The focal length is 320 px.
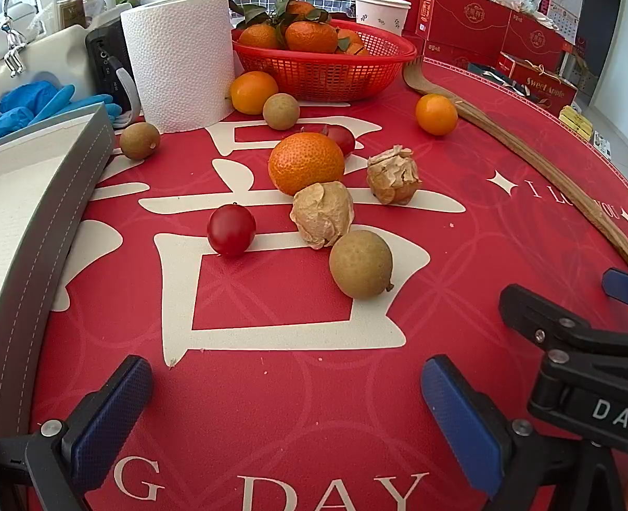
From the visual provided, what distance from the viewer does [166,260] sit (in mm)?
138

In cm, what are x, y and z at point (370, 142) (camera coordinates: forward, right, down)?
(20.8, 3.9, -7.7)

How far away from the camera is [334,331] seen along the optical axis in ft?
0.404

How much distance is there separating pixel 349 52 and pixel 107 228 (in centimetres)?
24.3

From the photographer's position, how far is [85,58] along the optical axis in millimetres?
184

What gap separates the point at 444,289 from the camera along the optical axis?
13.9 cm

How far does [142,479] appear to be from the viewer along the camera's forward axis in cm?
7.9

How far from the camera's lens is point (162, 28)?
0.145 metres

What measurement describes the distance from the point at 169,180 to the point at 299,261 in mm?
97

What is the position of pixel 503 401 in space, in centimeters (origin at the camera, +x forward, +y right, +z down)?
(10.6, 8.1, 5.9)

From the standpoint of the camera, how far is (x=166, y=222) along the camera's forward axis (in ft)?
0.500

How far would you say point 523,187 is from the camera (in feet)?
0.652

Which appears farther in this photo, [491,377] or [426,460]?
[491,377]

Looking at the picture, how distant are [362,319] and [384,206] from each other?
6.9cm

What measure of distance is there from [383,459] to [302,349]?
5.2 cm

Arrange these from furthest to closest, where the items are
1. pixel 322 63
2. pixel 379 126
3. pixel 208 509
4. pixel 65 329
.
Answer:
pixel 379 126, pixel 322 63, pixel 65 329, pixel 208 509

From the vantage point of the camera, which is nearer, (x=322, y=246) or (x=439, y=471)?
(x=439, y=471)

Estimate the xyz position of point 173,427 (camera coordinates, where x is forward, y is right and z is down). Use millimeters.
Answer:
(93, -49, 61)

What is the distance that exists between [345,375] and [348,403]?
0.011m

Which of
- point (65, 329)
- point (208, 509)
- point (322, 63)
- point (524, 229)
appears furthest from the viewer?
point (322, 63)

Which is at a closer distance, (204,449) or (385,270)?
(204,449)

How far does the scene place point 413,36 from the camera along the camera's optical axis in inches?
43.67

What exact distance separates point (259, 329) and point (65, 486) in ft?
0.297
